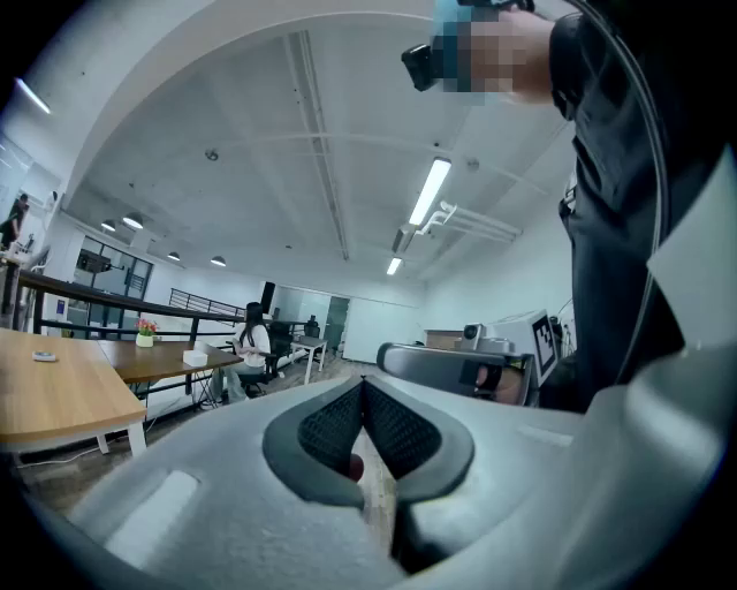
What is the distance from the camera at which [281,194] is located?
3.266 m

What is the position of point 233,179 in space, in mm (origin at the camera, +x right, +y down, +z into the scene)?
(-2858, -2433, 2796)

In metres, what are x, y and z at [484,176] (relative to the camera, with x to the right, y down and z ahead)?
(1.591, -1.566, 1.834)

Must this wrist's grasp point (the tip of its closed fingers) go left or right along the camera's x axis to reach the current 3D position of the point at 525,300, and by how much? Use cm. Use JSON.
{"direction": "right", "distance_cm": 215.5}

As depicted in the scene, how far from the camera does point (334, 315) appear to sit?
6958 millimetres

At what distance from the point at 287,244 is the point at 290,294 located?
2.341 metres

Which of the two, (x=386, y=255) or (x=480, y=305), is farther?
(x=386, y=255)

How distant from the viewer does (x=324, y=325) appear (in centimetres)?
687.3

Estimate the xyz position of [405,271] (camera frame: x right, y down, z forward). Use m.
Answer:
(1.312, -0.704, 5.693)

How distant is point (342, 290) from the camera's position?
6.041m

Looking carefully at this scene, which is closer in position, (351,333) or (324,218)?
(324,218)

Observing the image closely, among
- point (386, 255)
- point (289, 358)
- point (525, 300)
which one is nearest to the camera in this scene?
point (525, 300)

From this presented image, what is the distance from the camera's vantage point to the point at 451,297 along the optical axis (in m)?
4.110

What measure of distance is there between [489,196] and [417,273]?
3657mm

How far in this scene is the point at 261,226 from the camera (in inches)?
182.05

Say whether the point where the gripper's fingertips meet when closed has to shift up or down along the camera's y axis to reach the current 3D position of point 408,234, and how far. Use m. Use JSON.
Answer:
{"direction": "up", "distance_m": 1.053}

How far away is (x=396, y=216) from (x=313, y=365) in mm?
4075

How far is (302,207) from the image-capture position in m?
3.712

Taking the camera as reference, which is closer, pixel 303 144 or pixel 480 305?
pixel 303 144

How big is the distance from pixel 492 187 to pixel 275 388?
15.022ft

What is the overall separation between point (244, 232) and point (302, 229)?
2279 mm

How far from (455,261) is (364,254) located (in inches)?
108.80

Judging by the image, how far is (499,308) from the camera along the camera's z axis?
2407 mm

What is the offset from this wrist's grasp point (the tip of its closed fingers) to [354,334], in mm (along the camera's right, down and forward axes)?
(-435, 1400, 5746)

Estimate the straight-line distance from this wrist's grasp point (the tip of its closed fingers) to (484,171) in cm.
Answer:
278.7

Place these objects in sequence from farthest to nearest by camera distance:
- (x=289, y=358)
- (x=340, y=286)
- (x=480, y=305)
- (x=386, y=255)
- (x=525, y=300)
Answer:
(x=340, y=286) → (x=386, y=255) → (x=289, y=358) → (x=480, y=305) → (x=525, y=300)

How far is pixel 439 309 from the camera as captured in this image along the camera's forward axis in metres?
4.746
